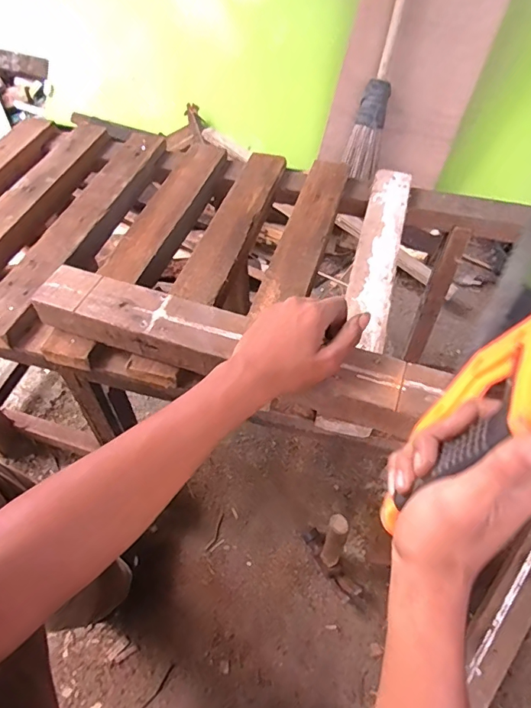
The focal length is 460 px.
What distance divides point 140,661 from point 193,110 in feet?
4.459

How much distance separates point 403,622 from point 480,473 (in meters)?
0.102

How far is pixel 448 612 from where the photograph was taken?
24.8 cm

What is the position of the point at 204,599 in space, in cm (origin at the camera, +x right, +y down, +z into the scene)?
(-10.1, 40.6, 74.4)

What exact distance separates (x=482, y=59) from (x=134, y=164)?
91.3 cm

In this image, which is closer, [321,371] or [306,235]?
[321,371]

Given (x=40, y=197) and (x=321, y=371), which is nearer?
(x=321, y=371)

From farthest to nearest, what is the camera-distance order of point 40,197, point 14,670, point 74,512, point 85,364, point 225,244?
point 40,197 → point 225,244 → point 85,364 → point 14,670 → point 74,512

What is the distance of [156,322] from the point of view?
0.474 metres

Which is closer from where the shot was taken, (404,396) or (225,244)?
(404,396)

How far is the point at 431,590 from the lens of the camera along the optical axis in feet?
0.826

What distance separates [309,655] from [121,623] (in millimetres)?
305

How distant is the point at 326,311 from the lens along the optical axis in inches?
16.19

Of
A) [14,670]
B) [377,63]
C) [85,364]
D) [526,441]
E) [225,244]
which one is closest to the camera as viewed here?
[526,441]

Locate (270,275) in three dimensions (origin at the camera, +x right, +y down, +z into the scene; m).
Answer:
(0.005, -0.097, 0.582)

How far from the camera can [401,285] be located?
118.5cm

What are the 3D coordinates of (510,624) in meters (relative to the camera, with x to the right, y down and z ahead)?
(0.366, 0.405, 0.675)

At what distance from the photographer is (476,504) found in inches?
8.97

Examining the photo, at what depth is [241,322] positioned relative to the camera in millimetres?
481

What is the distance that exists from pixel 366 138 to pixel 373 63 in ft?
0.596

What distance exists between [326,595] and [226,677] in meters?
0.196

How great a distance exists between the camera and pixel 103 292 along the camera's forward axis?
0.505 metres

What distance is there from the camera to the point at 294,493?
2.814ft
